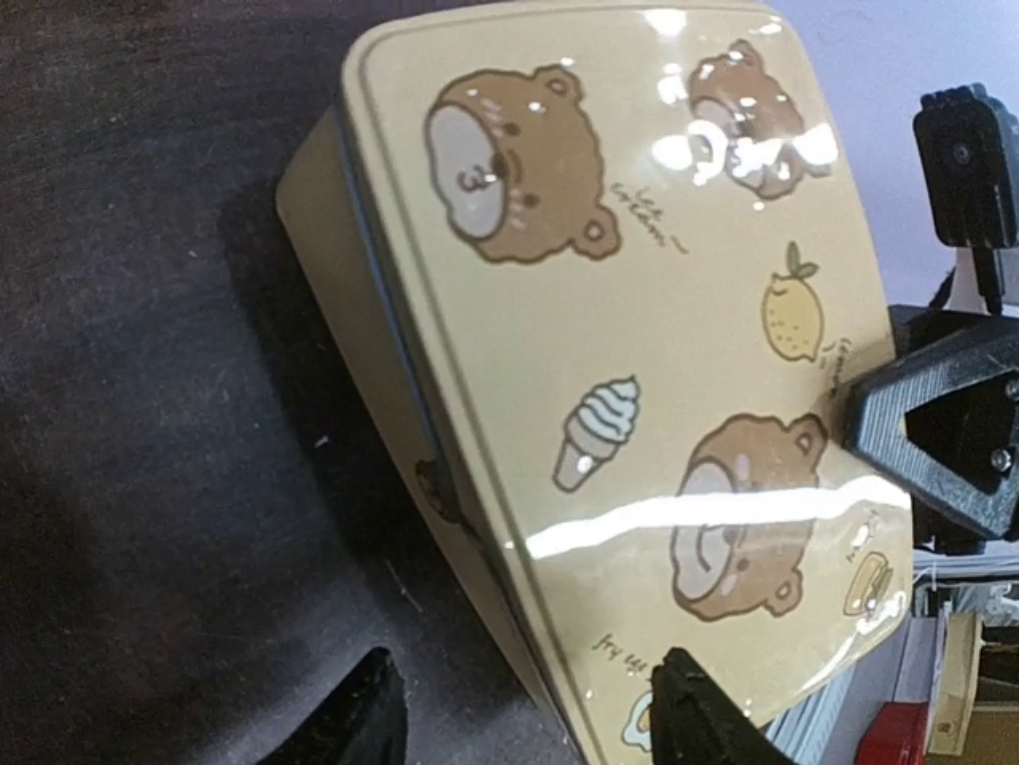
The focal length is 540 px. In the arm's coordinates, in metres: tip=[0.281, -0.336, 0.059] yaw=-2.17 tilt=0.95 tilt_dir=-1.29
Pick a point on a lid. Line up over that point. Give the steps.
Lid: pixel (634, 279)
Going straight down, the gripper lands at: (399, 634)
Error right in the image ≈ 0.004 m
Error up in the image ≈ 0.074 m
Image right, in the arm's axes = (cos(yaw), sin(yaw)) = (cos(-2.17), sin(-2.17)) = (-0.564, -0.826)
Image up, in the arm's axes = (-sin(yaw), cos(yaw)) = (0.826, -0.564)
Move = error right · image right + error up · image up = 0.004 · (-0.564, -0.826) + 0.074 · (0.826, -0.564) = (0.059, -0.045) m
Target = tip + move = (0.281, -0.336) + (0.059, -0.045) = (0.340, -0.381) m
Distance to move = √(0.059² + (-0.045)²) = 0.074 m
Lined up before moving (within 0.02 m)? 0.074 ≥ 0.02, so no
